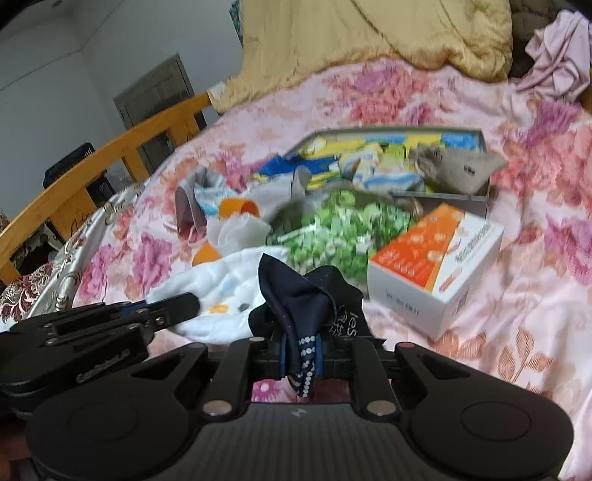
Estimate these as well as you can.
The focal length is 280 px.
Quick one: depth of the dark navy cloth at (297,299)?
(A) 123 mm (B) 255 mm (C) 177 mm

(A)

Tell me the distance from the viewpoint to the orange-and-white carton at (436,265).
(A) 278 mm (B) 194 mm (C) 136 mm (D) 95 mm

(B)

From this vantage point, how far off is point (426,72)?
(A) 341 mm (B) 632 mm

(B)

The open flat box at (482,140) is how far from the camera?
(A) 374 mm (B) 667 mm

(A)

